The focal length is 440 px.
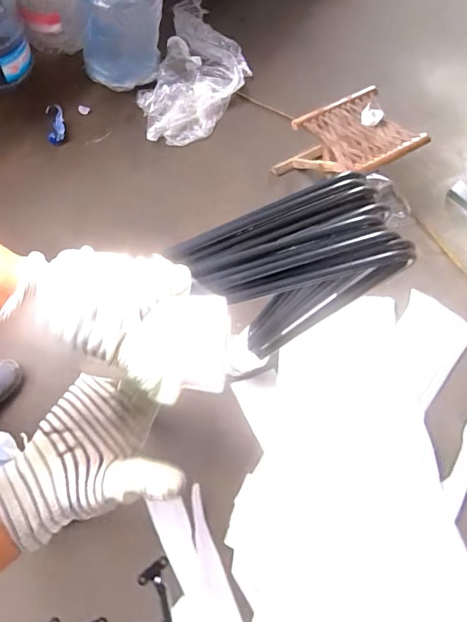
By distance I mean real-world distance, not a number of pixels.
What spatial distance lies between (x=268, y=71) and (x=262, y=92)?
8.6cm

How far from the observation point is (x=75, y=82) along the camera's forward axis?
143.4cm

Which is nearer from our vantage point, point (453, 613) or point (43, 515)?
point (43, 515)

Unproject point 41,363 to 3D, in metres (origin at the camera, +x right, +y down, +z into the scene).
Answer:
(-0.532, 0.131, 1.199)

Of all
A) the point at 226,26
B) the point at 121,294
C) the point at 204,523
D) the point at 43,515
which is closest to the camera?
the point at 121,294

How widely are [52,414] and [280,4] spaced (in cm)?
196.0

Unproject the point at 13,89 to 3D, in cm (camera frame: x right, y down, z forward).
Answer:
(-81.5, -81.6, 136.9)

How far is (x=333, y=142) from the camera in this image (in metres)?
1.24

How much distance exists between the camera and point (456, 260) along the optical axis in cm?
149.8

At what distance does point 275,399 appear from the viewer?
131.8cm

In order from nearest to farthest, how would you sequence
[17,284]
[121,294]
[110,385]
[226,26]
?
[17,284] < [121,294] < [110,385] < [226,26]

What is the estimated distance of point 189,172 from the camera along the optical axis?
58.82 inches

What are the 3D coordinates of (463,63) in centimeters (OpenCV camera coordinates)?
(83.0, -93.0, 165.6)

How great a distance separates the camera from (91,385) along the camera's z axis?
376 mm

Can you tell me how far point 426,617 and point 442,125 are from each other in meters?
1.36

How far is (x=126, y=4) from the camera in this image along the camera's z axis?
116.7 cm

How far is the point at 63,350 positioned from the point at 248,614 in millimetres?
695

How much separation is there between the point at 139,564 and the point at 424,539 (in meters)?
0.63

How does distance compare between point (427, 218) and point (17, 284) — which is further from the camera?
point (427, 218)

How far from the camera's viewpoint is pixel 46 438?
1.153 feet

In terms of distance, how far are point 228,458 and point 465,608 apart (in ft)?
1.76

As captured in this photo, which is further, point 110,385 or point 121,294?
point 110,385

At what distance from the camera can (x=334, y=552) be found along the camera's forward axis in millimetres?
1231
